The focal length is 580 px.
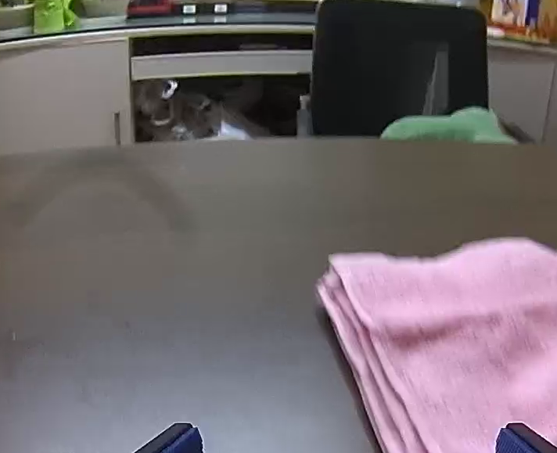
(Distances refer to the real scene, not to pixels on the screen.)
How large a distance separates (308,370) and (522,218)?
0.859 feet

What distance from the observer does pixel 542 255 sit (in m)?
0.308

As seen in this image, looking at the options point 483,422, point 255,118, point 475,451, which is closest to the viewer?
point 475,451

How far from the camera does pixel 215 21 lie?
1.524 metres

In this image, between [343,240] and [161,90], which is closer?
[343,240]

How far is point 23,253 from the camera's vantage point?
36.6cm

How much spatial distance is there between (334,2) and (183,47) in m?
0.438

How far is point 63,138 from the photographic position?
1485mm

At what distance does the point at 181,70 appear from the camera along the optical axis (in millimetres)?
1501

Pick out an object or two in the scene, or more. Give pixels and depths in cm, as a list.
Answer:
- dark counter (103, 274): 34.3 cm

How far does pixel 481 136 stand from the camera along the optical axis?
123.6cm

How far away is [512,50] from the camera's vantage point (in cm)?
160.0

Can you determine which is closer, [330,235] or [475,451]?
[475,451]

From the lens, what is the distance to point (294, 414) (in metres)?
0.233

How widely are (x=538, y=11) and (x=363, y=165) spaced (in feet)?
5.124

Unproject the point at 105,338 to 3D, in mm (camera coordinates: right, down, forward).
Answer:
(-88, 54, 281)

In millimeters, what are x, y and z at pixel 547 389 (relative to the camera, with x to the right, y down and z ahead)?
(106, 64, 208)

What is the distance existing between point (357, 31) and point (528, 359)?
1.241 m
